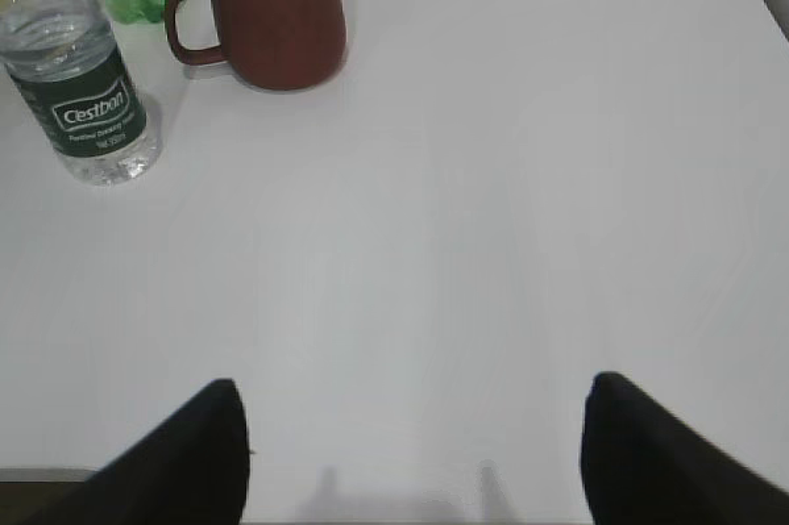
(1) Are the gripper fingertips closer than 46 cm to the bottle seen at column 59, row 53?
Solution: Yes.
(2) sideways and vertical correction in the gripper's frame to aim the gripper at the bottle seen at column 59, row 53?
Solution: 18.1 cm to the left; 4.6 cm up.
